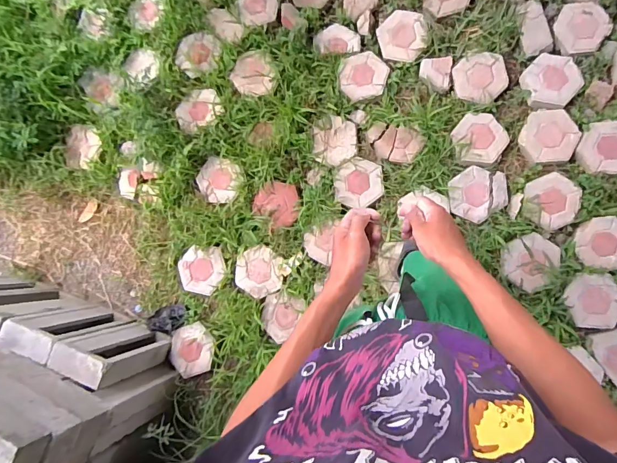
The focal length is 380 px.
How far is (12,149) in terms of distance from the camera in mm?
1717

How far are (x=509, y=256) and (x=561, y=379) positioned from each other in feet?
3.494

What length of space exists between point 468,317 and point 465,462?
11.53 inches

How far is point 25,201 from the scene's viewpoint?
1835 millimetres

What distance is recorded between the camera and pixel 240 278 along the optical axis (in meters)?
1.591

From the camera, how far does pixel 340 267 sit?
1.691 ft

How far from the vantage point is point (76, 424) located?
115.8 centimetres

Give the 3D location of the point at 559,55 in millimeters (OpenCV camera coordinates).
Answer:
(968, -679, 1340)

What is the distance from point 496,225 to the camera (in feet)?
4.439

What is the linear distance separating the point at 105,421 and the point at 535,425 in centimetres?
135.4

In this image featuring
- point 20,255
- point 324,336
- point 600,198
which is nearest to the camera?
point 324,336

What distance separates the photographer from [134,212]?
171.0 centimetres

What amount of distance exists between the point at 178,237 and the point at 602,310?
65.19 inches

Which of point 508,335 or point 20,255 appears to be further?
point 20,255

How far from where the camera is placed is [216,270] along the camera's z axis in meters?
1.611

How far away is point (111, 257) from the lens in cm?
178.0

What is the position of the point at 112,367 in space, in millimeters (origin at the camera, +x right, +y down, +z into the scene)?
(-620, 440, 1344)

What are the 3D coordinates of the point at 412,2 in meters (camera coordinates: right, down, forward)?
(0.415, -0.898, 1.450)

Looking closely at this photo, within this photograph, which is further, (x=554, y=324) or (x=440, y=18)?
(x=440, y=18)

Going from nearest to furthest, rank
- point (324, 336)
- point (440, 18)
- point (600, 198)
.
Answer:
point (324, 336), point (600, 198), point (440, 18)

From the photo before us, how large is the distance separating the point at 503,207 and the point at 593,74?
23.48 inches

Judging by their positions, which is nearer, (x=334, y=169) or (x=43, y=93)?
(x=334, y=169)

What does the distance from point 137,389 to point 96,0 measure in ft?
5.065
